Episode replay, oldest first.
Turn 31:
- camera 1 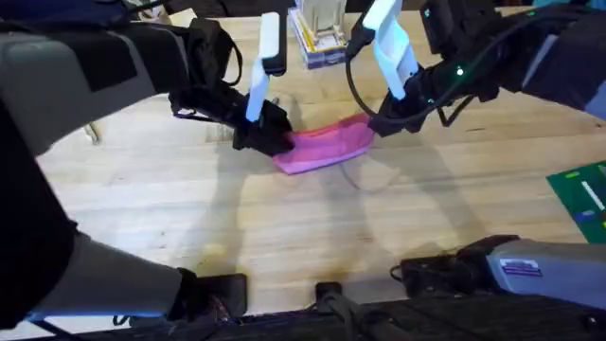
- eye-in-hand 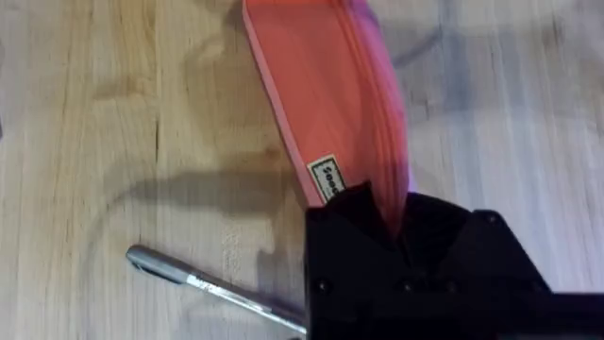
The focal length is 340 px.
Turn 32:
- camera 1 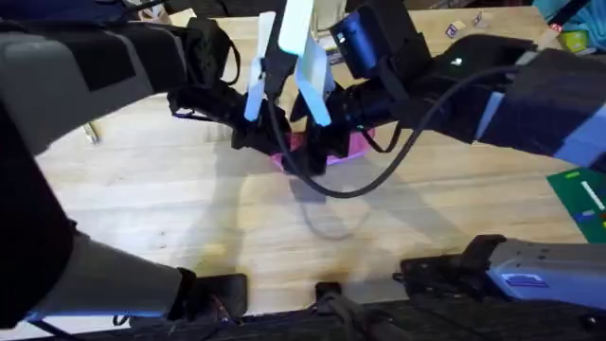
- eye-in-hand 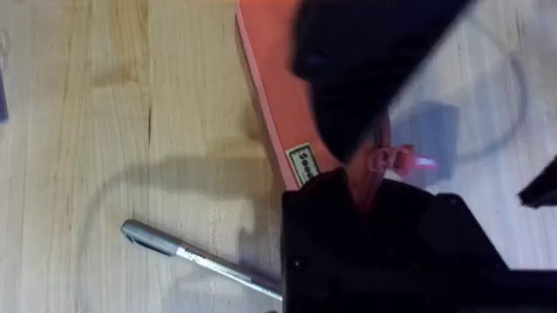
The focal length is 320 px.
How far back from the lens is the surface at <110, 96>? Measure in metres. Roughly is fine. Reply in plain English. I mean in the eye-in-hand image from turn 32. Depth: 0.26 m.
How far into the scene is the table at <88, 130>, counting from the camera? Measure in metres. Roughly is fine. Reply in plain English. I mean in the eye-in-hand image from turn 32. Around 0.25 m.
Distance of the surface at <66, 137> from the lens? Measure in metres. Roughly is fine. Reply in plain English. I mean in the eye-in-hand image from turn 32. 0.25 m, roughly.
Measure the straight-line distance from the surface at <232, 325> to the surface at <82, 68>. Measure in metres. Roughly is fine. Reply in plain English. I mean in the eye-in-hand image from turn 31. approx 0.22 m
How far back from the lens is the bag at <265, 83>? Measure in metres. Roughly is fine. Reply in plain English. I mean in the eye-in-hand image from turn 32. 0.22 m, roughly.
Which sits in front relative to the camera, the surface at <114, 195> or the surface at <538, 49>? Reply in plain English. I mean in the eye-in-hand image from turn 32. The surface at <114, 195> is closer.
